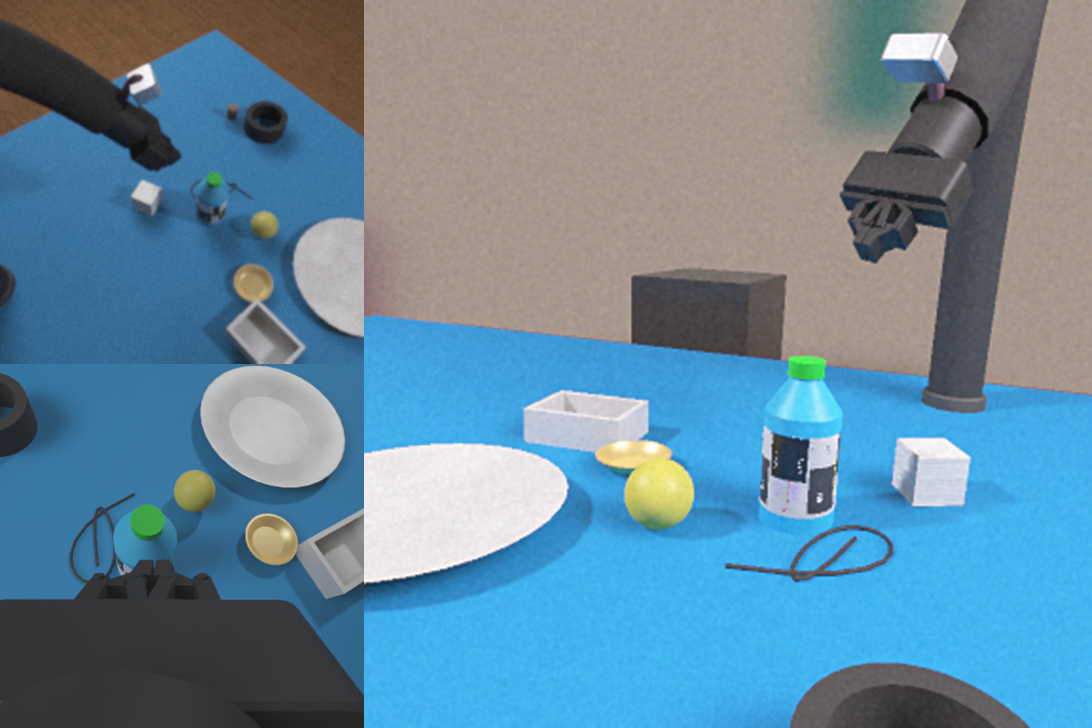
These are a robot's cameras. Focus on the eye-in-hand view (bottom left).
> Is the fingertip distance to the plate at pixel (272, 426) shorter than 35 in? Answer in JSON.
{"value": true}
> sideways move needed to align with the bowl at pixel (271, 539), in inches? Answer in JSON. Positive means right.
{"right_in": 5.9}
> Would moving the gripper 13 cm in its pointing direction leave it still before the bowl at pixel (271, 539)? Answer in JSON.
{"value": true}
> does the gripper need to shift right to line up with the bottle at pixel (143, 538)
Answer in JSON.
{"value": false}
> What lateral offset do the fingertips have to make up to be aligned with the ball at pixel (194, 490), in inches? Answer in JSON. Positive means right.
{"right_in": 1.4}
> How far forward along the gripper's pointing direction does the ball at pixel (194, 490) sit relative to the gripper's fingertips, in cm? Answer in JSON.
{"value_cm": 24.2}
